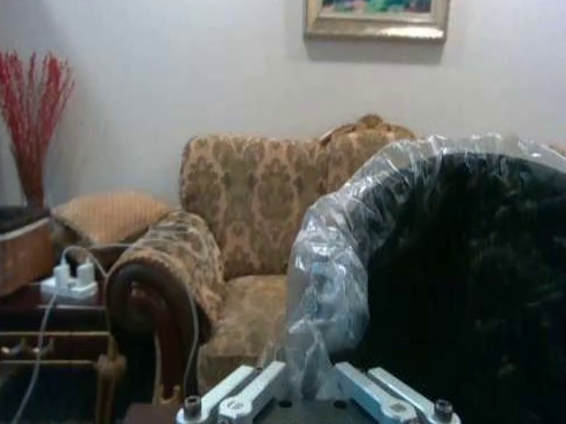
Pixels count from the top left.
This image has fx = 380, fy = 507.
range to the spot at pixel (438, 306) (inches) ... 10.6
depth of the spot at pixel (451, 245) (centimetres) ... 26.1
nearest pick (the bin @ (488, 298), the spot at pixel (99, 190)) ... bin @ (488, 298)
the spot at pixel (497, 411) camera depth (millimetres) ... 258
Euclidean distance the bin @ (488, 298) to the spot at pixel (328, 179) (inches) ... 66.3
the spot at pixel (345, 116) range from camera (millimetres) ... 2172
